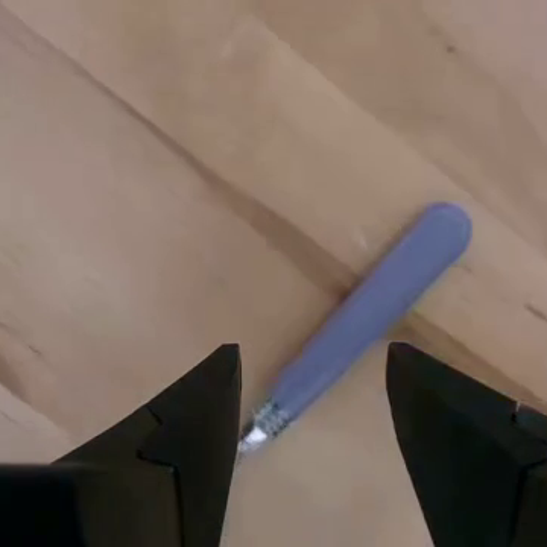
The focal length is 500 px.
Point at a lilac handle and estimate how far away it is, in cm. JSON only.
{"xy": [377, 312], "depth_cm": 17.0}
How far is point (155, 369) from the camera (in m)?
0.167
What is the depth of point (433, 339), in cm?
17.7
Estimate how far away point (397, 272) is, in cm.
17.1
